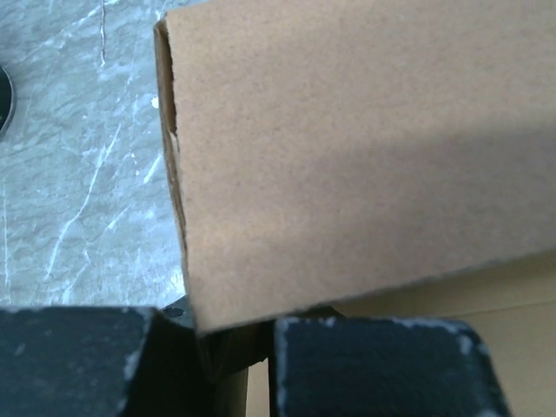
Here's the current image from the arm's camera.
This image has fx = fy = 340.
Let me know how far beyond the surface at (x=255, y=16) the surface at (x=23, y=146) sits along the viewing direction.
8 inches
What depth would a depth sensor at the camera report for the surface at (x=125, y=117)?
11 inches
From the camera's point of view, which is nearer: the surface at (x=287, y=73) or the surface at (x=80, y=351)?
The surface at (x=80, y=351)
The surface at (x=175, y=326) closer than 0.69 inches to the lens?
Nope
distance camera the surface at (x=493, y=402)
1 inch
